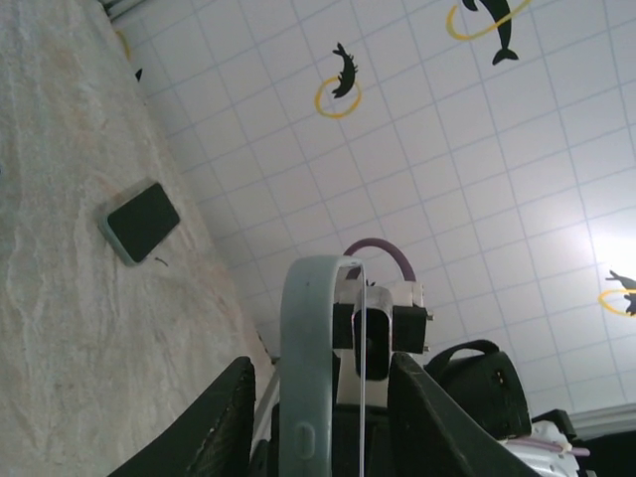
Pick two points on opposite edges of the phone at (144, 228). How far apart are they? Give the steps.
Real span ≈ 6.9 cm
Endpoints: (127, 201), (156, 245)
Apparent span = √((156 − 127)² + (245 − 201)²) = 53 px
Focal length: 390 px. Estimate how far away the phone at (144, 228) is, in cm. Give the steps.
Distance = focal length × real span ÷ apparent span = 390 × 6.9 ÷ 53 = 50.8 cm
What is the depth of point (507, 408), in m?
0.247
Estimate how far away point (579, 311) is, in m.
0.712
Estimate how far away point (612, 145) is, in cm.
62.0
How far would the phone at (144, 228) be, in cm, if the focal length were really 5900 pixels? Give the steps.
Distance = focal length × real span ÷ apparent span = 5900 × 6.9 ÷ 53 = 768.1 cm
